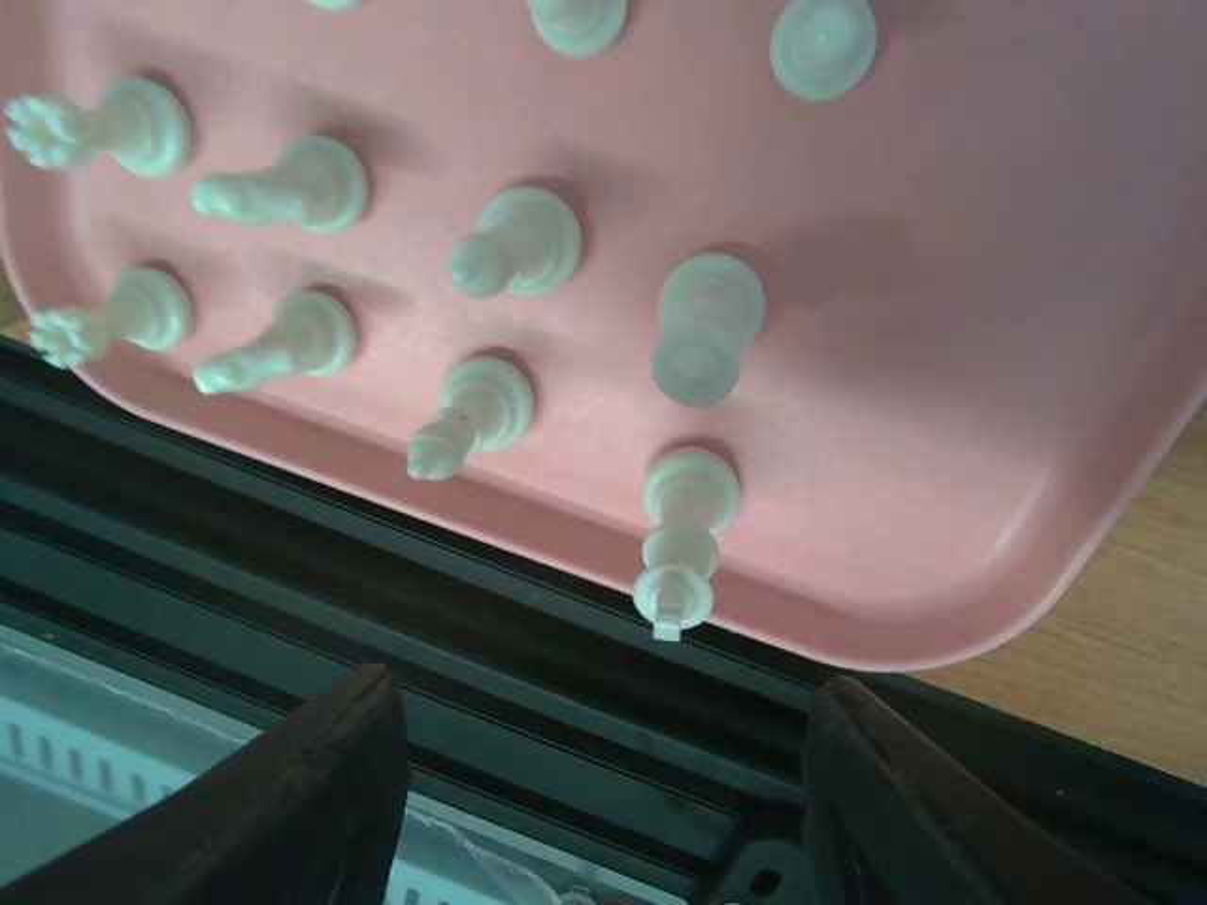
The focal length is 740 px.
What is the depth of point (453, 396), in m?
0.146
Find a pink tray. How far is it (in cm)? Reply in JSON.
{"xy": [970, 234], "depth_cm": 12.3}
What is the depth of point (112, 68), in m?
0.141
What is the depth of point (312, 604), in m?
0.195
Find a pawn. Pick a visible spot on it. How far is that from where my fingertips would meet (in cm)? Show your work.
Where the fingertips would meet: pixel (612, 713), depth ~ 9.5 cm
Pawn: pixel (315, 187), depth ~ 12.9 cm
Ahead = object depth - fingertip depth = 12.9 - 9.5 = 3.4 cm
Right of the fingertips ~ -5.2 cm
Down from the fingertips ~ -8.0 cm
Straight-line distance = sqrt(ahead**2 + right**2 + down**2) = sqrt(3.4**2 + (-5.2)**2 + (-8.0)**2) = 10.1 cm
